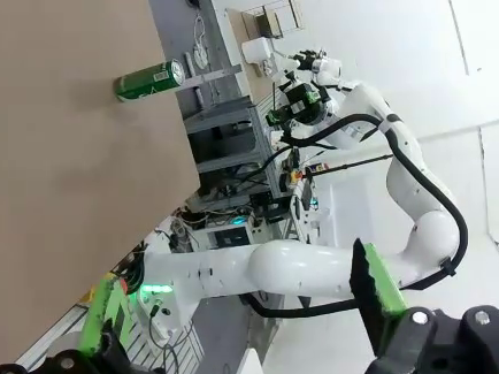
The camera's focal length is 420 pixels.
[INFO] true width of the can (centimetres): 5.3
